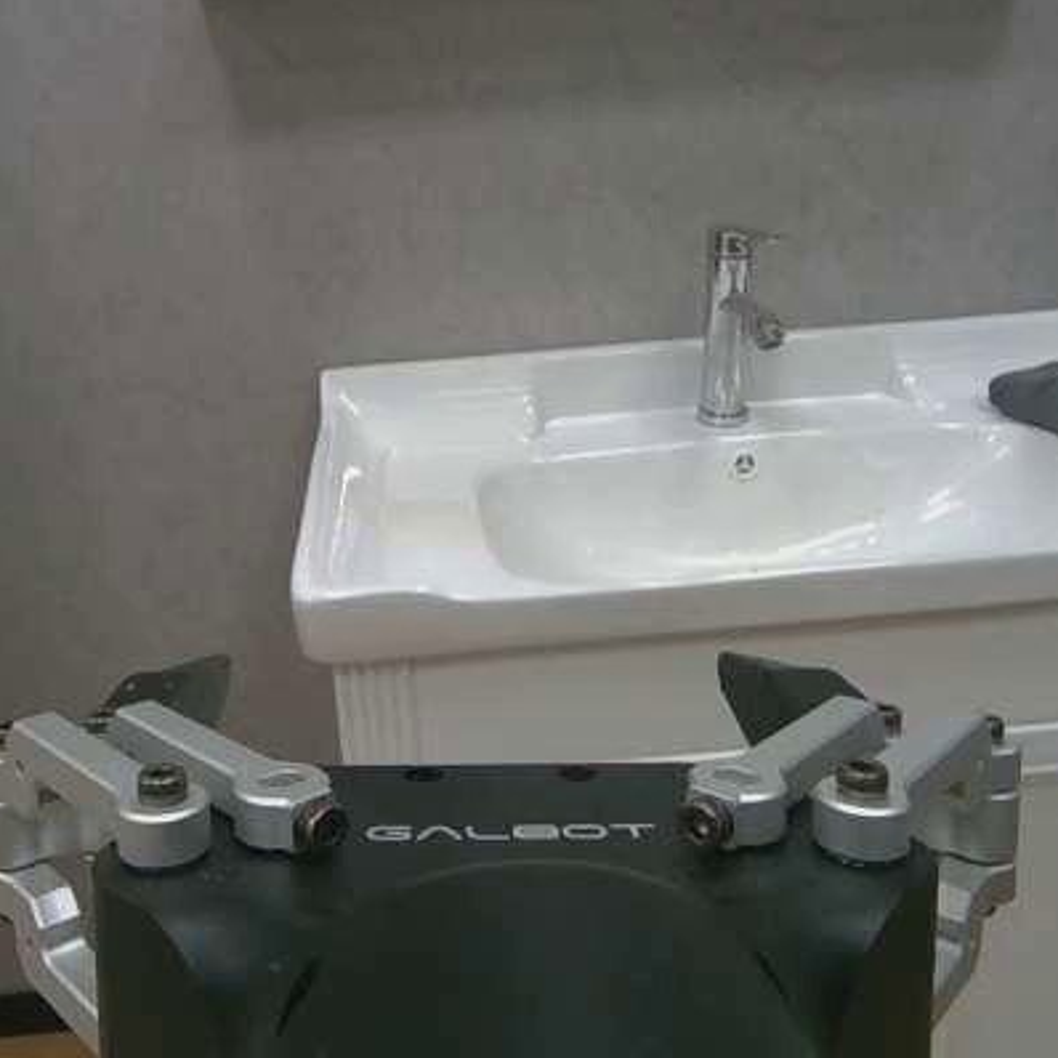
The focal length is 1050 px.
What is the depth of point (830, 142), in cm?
102.3
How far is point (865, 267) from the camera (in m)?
1.06
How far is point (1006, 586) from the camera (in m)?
0.64
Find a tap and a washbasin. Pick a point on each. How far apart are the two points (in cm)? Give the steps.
Tap: pixel (740, 320), depth ≈ 97.6 cm
Washbasin: pixel (509, 501), depth ≈ 96.4 cm
Gap in the image plane ≈ 27.5 cm
Depth gap = 97.6 − 96.4 = 1.2 cm
Straight-line distance = √(gap in the image plane² + depth gap²) = √(27.5² + 1.2²) = 27.5 cm
